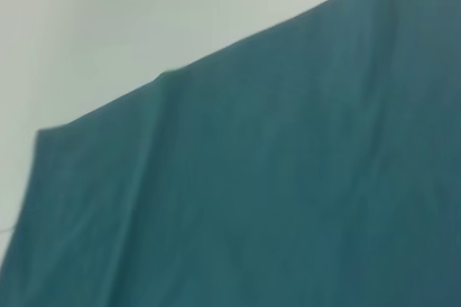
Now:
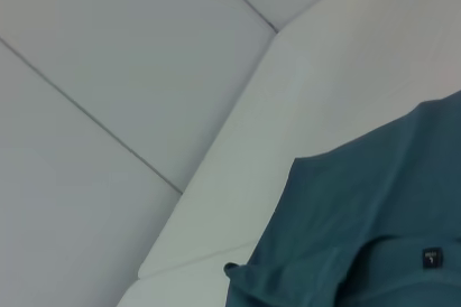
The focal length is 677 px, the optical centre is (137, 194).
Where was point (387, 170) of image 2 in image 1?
[138, 157]
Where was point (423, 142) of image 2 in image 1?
[171, 124]
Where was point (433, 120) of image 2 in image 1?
[178, 96]
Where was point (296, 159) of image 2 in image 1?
[38, 131]
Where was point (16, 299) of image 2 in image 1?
out of view
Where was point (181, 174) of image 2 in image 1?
out of view
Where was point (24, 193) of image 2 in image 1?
out of view
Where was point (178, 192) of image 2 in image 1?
out of view
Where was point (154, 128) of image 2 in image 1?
out of view
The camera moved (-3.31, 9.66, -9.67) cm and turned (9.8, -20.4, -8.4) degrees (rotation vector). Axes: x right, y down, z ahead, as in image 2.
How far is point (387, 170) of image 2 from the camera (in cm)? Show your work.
Match in image 1: (138, 157)
Lens distortion: small
Corrected for the turn = (138, 157) rotated by (-9.8, 20.4, 8.4) degrees = (387, 295)
Disparity in y = 295 - 170 = 125 px
Pixels from centre = 295 - 194 = 101 px
Depth = (focal length * move down - pixels from centre * move ahead) / disparity = (677 * 9.66 - 101 * (-9.67)) / 125 = (6539.82 - (-976.67)) / 125 = 7516.49 / 125 = 60.1 cm
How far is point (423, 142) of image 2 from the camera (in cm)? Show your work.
Match in image 1: (171, 124)
Lens distortion: small
Corrected for the turn = (171, 124) rotated by (-9.8, 20.4, 8.4) degrees = (430, 265)
Disparity in y = 265 - 142 = 123 px
Pixels from centre = 265 - 194 = 71 px
Depth = (focal length * move down - pixels from centre * move ahead) / disparity = (677 * 9.66 - 71 * (-9.67)) / 123 = (6539.82 - (-686.57)) / 123 = 7226.39 / 123 = 58.8 cm
